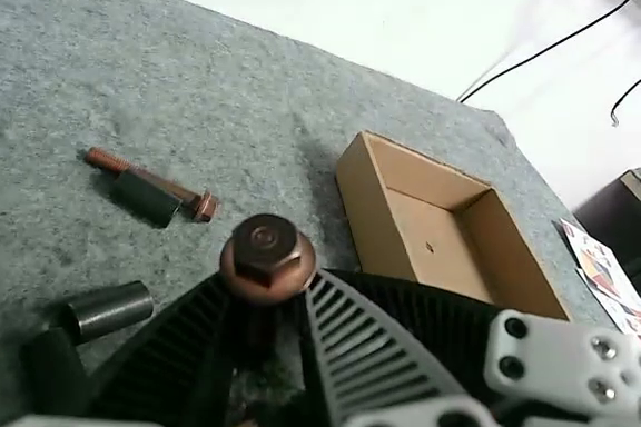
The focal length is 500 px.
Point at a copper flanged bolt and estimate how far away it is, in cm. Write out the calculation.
Position in the image: (266, 257)
Edges: (232, 237), (305, 286)
Apparent size = sqrt((305 - 232)^2 + (286 - 237)^2) = 88 px
Actual size: about 2.0 cm
Distance = focal length * actual size / apparent size = 500 * 2.0 / 88 = 11.4 cm
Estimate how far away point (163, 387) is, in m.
0.086
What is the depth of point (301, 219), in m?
0.325
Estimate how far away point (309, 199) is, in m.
0.346
